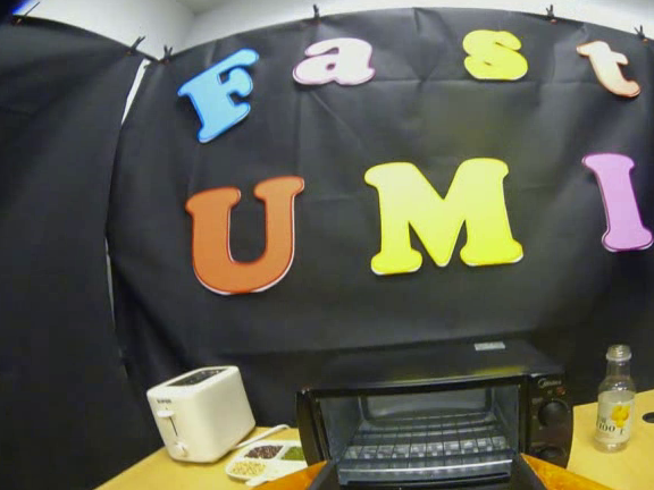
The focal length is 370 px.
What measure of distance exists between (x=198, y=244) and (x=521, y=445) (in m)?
0.797

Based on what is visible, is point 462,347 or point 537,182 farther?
point 537,182

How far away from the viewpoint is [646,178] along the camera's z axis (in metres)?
0.622

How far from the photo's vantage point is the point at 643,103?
2.120 ft

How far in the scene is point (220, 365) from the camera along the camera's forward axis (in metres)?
0.772

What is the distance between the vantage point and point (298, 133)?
86.7 centimetres

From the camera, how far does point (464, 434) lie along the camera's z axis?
1.402ft

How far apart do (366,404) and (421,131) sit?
68.4 cm

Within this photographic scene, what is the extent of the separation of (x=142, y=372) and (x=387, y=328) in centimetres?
65.3

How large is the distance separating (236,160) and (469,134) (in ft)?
1.854

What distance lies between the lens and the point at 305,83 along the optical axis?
0.893 metres

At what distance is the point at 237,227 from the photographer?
83.8 cm

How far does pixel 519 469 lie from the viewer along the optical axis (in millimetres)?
100

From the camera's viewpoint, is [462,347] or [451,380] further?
[462,347]

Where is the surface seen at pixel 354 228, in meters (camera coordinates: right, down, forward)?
(0.058, -0.040, 0.779)

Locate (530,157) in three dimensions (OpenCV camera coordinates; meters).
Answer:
(0.453, -0.256, 0.732)

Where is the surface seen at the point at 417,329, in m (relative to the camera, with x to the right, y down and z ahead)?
(0.178, 0.192, 0.690)

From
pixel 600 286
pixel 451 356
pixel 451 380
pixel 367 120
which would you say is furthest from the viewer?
pixel 367 120

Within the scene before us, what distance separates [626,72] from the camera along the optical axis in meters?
0.686

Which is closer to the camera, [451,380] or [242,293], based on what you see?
[451,380]

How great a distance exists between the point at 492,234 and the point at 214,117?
0.804 m

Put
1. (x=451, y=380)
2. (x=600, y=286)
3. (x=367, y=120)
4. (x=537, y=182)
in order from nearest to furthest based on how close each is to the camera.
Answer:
(x=451, y=380) < (x=600, y=286) < (x=537, y=182) < (x=367, y=120)

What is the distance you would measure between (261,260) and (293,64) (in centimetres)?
63.6
